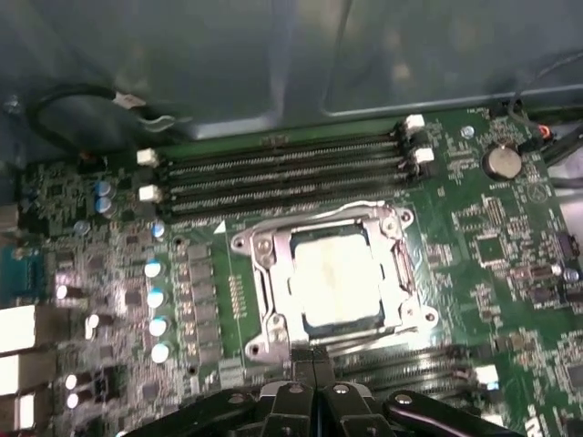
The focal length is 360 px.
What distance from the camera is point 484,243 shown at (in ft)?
0.671

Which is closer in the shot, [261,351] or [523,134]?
[261,351]

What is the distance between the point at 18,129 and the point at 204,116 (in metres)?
0.084

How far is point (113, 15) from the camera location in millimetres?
122

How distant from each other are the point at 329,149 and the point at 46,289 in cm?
16.8

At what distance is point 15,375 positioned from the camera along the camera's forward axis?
0.149 m

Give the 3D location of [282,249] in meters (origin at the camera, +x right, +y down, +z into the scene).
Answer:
(-0.004, 0.014, 0.189)

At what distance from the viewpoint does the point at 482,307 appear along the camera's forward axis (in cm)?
19.6

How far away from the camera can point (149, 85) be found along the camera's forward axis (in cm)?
16.1

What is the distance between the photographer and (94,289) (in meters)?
0.185

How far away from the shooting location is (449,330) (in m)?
0.192

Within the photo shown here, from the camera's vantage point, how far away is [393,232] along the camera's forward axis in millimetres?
196

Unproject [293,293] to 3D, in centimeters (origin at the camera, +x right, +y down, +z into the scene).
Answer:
(0.2, 3.6, 18.5)

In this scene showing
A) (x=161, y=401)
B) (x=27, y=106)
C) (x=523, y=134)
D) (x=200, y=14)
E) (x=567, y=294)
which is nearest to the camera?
(x=200, y=14)

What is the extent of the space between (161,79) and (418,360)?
184 mm

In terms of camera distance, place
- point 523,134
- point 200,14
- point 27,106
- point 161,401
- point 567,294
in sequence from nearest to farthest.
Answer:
point 200,14 < point 27,106 < point 161,401 < point 567,294 < point 523,134

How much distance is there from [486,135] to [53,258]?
0.258 metres

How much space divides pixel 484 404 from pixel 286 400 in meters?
0.123

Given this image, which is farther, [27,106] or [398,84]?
[398,84]

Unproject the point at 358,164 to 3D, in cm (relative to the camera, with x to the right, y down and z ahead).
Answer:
(4.0, -3.3, 20.9)

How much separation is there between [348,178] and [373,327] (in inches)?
3.23

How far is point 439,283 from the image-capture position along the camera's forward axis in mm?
197
